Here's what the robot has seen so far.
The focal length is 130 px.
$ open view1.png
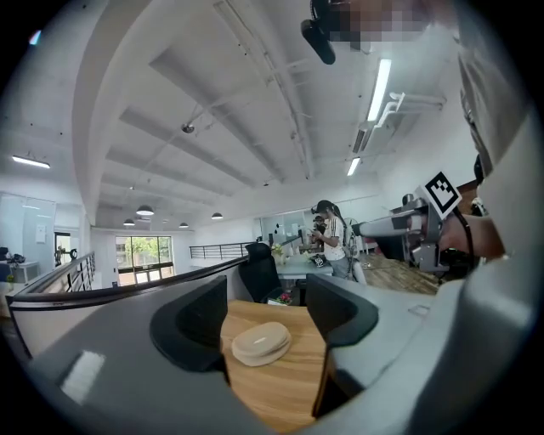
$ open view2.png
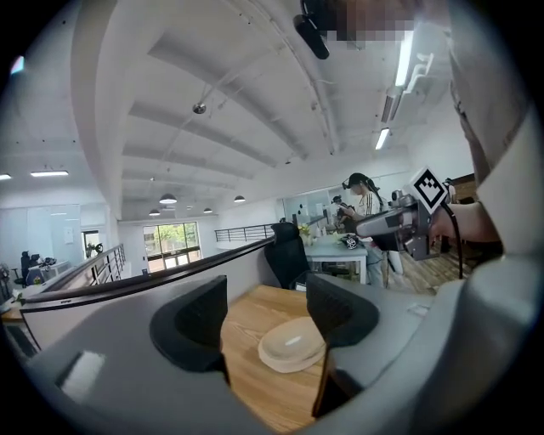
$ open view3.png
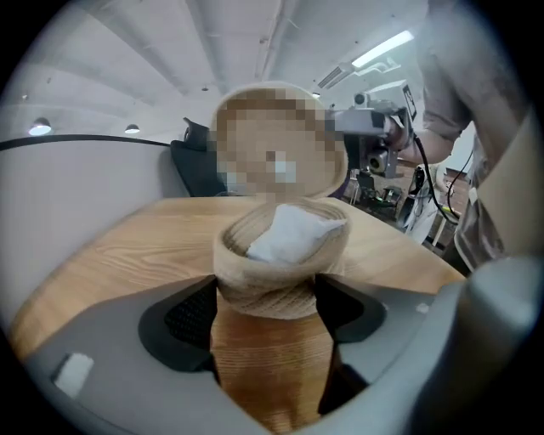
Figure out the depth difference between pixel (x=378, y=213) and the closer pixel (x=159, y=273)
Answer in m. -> Roughly 2.04 metres.
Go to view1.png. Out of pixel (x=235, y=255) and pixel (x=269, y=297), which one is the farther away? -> I think pixel (x=235, y=255).
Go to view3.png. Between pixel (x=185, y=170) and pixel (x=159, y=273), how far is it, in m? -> About 0.57 metres.
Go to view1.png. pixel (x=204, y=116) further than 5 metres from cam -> nope
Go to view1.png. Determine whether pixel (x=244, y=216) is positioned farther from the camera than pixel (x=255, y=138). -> yep
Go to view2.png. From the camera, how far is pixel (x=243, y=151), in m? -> I'd estimate 4.13 metres.
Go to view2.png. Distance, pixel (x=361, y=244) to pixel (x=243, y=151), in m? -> Somewhere around 4.33 metres.
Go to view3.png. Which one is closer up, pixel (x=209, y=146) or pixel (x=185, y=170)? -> Looks like pixel (x=185, y=170).
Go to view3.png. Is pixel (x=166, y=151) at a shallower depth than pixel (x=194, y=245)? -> nope
